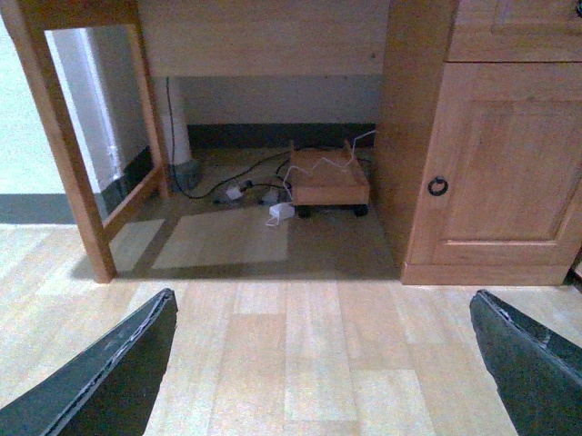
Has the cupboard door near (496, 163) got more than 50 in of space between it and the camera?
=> Nope.
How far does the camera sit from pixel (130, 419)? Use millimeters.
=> 78
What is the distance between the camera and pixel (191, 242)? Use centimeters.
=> 110.7
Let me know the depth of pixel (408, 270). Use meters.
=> 0.911
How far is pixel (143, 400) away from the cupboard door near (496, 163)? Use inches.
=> 33.3
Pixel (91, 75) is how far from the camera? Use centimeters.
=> 104.8
